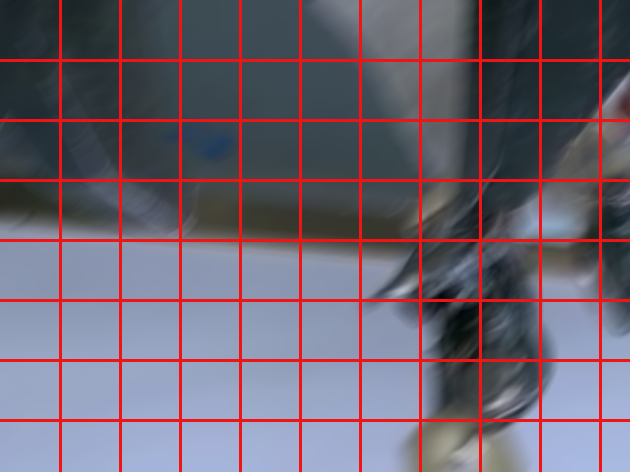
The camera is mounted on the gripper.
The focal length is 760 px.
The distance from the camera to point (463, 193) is 9.5cm.
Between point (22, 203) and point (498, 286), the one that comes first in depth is point (498, 286).
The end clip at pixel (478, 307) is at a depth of 12.2cm.
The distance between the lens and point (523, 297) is 12.4cm.
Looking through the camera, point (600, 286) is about 12.8cm away.
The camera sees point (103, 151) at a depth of 8.2cm.
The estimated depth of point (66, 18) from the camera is 7.2cm.
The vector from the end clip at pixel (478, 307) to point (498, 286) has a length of 0.5cm.
